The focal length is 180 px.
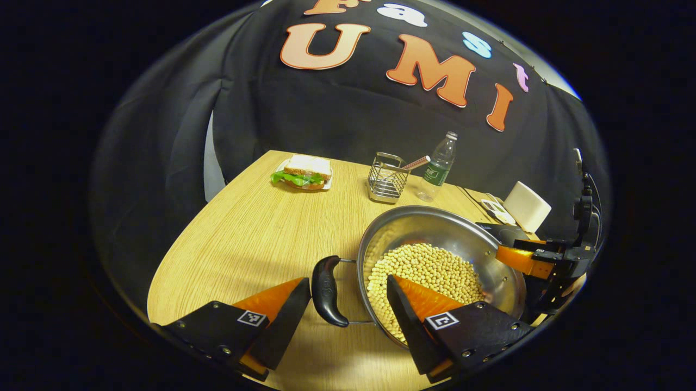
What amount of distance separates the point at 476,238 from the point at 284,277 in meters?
0.318

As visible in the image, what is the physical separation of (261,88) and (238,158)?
344 mm

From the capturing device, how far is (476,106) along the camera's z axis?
1.615 ft

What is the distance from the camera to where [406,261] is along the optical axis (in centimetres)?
24.1

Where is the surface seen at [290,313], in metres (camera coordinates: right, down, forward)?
(-0.037, 0.085, 0.084)

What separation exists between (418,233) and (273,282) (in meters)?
0.236

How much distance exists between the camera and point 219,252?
180 mm

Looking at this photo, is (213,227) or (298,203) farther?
(298,203)

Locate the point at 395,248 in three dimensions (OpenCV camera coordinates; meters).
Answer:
(0.074, 0.091, 0.255)

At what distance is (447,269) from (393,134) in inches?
22.65

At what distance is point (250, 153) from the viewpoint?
636 millimetres

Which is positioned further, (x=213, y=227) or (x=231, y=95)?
(x=231, y=95)

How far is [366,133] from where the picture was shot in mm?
627

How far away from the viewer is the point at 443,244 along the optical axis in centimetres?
27.2

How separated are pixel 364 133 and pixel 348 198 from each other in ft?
1.230

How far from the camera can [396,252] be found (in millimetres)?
250

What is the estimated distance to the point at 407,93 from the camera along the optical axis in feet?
1.691

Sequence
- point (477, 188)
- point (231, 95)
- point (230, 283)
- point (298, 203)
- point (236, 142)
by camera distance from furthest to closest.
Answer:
point (477, 188) → point (236, 142) → point (231, 95) → point (298, 203) → point (230, 283)

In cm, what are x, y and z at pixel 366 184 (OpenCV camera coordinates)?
(5.0, -3.9, 46.5)

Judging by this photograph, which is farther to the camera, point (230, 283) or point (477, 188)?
point (477, 188)

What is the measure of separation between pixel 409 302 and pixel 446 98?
0.758 meters

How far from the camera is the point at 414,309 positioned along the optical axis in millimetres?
84

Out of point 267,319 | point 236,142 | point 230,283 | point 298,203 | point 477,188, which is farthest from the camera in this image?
point 477,188
